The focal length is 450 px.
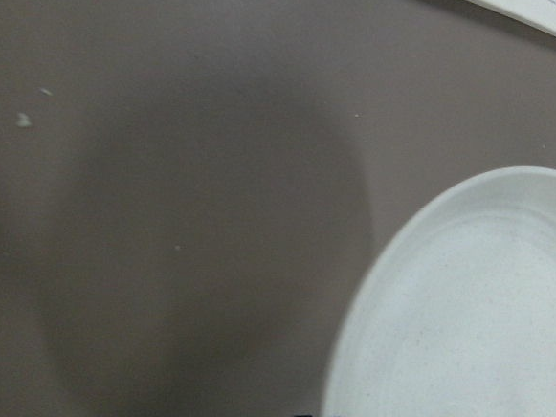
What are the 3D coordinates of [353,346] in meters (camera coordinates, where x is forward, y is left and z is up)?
(0.174, -0.030, -0.054)

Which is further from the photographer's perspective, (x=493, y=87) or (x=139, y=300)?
(x=493, y=87)

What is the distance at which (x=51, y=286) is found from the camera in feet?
0.626

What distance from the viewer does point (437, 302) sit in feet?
0.622

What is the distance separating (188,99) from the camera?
220 millimetres

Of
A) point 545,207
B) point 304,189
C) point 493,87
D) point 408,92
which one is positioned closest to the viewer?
point 545,207

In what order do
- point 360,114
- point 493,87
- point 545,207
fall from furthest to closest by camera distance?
1. point 493,87
2. point 360,114
3. point 545,207

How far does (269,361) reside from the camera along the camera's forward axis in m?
0.246

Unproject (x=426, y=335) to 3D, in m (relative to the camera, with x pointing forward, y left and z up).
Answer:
(0.188, -0.063, -0.054)

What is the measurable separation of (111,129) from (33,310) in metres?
0.084

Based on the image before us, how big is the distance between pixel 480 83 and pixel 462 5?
60mm

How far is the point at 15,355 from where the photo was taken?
0.185m

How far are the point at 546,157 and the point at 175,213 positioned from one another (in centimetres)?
34.1

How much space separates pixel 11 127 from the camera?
182 millimetres

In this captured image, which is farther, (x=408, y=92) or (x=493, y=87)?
(x=493, y=87)

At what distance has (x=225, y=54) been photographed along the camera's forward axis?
23.0cm

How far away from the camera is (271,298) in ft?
0.809

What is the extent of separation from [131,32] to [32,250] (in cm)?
10.6

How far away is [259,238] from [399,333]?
0.091 metres

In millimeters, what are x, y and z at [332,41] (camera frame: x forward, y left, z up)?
(266, -33, 100)

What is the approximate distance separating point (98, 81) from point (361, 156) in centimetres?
15.6

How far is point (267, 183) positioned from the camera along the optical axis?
244 millimetres

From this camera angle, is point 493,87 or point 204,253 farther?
point 493,87
